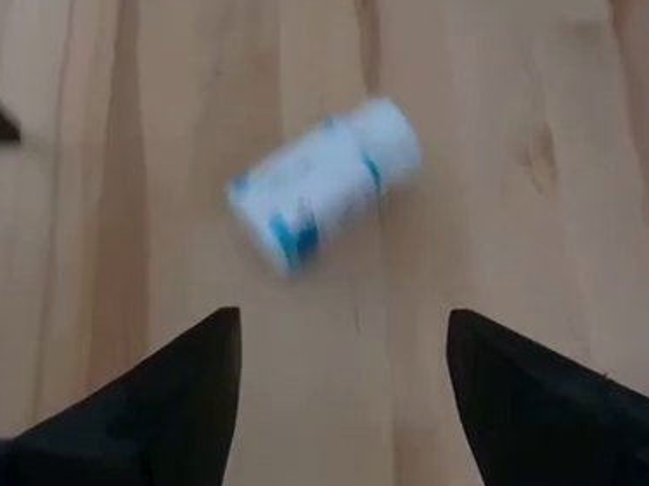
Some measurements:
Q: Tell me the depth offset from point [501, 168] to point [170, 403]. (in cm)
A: -21.9
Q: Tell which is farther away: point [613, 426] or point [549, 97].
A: point [549, 97]
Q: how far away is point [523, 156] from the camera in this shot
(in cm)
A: 28.8
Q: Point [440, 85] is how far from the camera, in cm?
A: 30.0
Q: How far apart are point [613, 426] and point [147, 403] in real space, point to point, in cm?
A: 5.4
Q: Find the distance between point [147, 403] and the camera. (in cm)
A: 6.7
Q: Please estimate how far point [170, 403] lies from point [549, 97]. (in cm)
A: 28.6
